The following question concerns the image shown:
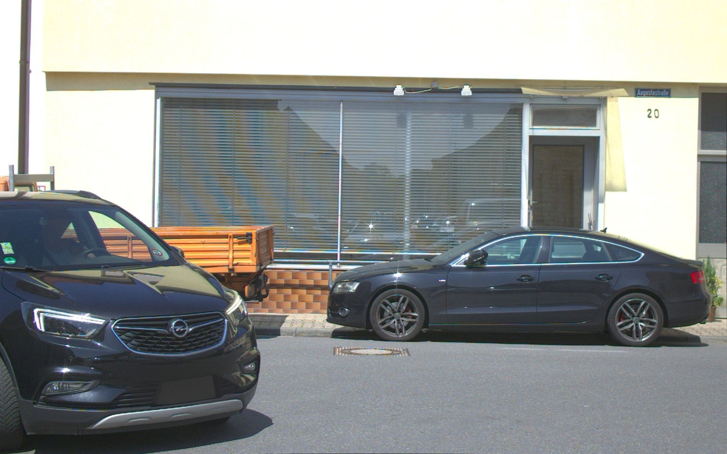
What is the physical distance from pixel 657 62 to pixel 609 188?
6.10 feet

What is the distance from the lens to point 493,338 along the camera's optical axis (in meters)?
16.7

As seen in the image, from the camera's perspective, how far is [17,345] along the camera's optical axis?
7.81 meters

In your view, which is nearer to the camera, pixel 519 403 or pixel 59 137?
pixel 519 403

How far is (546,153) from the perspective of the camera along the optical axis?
72.5 feet

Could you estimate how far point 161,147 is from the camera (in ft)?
59.8

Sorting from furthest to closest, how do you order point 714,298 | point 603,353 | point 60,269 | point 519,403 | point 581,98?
point 581,98
point 714,298
point 603,353
point 519,403
point 60,269

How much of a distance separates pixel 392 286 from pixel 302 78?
13.8 ft

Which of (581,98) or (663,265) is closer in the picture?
(663,265)

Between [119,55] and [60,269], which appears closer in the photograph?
[60,269]

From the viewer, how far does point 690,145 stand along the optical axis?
1802 cm

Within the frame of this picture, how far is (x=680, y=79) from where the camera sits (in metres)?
17.9

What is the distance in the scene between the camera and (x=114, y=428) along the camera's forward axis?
7.67 meters

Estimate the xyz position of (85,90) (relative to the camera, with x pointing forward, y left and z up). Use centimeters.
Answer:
(1828, 389, 184)

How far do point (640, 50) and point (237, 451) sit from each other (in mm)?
11501

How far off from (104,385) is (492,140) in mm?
15096

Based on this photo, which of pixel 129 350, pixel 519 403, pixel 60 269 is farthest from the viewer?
pixel 519 403

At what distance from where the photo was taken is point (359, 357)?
13.0 metres

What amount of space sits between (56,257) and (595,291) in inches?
293

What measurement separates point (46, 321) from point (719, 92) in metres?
12.9

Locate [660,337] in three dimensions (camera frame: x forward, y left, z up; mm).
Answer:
(15153, -3491, -1335)

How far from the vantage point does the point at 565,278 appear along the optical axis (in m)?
15.2

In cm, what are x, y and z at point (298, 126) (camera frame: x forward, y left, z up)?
(2227, 107, 164)
